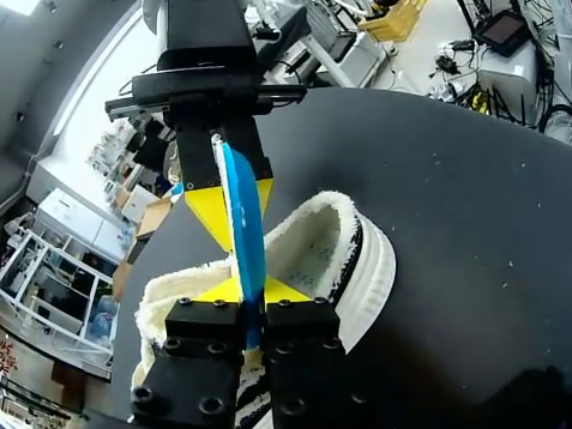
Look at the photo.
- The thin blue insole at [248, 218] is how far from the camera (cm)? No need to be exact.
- Approx. 9 cm.
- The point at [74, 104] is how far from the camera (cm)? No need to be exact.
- Approx. 304 cm.
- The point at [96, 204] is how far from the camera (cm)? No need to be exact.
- Approx. 366 cm.
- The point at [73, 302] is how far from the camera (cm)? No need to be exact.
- Approx. 215 cm.
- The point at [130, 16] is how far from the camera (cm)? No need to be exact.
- Approx. 270 cm.
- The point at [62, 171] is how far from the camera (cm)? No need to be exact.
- Approx. 335 cm.
